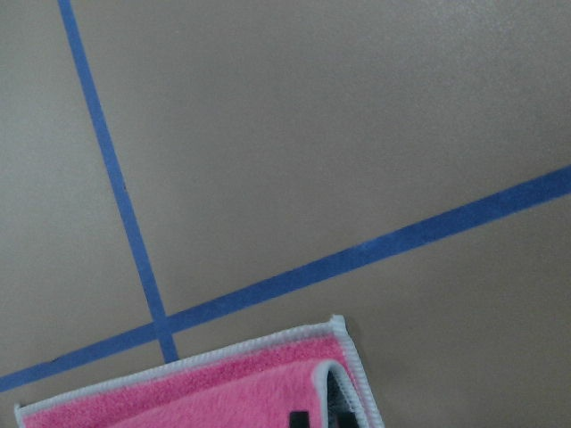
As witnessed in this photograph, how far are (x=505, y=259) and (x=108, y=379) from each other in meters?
0.229

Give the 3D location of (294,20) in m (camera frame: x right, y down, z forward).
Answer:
(0.005, -0.097, 0.206)

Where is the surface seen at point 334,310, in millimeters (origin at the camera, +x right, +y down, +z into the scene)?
(23, 47, 195)

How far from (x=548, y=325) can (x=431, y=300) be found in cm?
4.4

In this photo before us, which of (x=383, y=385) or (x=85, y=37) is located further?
(x=85, y=37)

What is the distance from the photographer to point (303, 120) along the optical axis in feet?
0.667

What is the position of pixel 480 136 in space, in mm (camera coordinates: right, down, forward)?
(81, -32, 172)

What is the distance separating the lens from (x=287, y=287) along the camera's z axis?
0.205 metres

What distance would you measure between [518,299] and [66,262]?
257mm

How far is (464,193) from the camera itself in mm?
174

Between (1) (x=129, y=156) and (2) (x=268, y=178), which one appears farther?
(1) (x=129, y=156)

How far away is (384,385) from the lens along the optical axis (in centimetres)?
18.6

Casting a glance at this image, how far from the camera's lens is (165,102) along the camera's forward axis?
0.779 ft

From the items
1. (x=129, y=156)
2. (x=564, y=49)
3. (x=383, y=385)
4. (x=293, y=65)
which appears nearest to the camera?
(x=564, y=49)

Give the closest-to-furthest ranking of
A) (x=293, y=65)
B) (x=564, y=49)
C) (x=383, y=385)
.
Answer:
(x=564, y=49) → (x=383, y=385) → (x=293, y=65)

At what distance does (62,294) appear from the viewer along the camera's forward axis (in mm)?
268

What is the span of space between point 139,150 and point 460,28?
18.0 centimetres

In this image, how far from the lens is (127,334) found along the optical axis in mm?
245

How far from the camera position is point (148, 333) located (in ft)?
0.784

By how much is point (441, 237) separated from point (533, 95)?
6.7cm

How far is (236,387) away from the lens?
0.687 feet

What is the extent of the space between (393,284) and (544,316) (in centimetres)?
5.9

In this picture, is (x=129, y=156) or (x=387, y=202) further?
(x=129, y=156)
